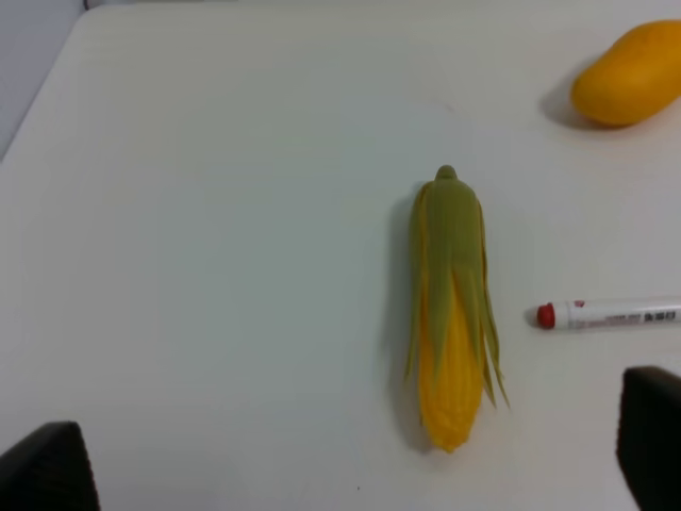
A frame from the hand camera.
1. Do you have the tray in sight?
No.
2. Locate the corn and estimate the distance from the camera (millimeters).
(x=449, y=320), 358 millimetres
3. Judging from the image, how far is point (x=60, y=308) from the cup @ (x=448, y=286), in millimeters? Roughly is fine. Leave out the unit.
Not visible.
